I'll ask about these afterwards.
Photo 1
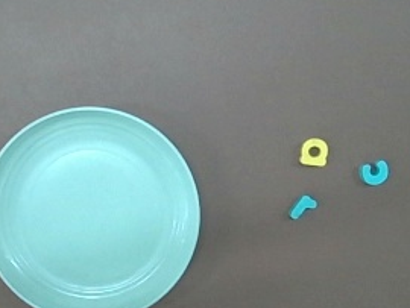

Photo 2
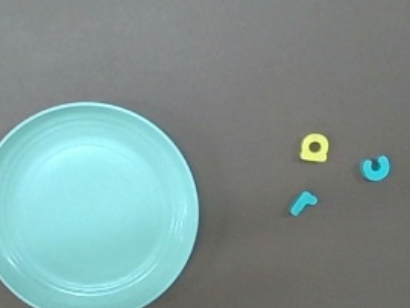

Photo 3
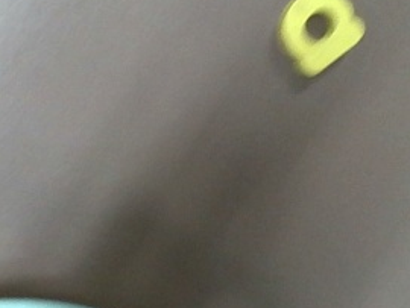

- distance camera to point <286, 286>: 22.8 cm
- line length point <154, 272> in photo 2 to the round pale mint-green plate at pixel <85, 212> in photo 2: 8.3 cm
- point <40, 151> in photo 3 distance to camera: 20.2 cm
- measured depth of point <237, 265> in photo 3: 22.2 cm
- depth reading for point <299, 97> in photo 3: 22.1 cm
